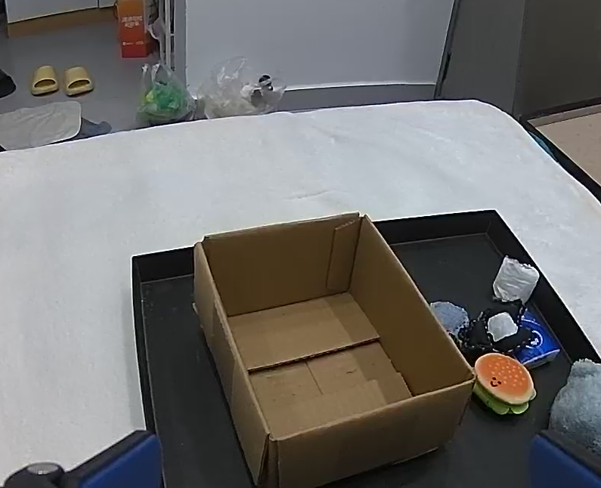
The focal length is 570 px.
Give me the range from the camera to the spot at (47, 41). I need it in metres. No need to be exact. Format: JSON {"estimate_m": 2.34}
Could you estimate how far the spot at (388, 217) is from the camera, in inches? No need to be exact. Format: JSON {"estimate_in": 27}
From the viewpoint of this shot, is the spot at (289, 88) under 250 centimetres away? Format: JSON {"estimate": true}
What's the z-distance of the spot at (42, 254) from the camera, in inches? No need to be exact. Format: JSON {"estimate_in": 24}
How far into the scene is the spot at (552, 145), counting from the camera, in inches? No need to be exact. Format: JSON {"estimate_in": 34}
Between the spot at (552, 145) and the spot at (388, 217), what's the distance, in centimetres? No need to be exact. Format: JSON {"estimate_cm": 37}
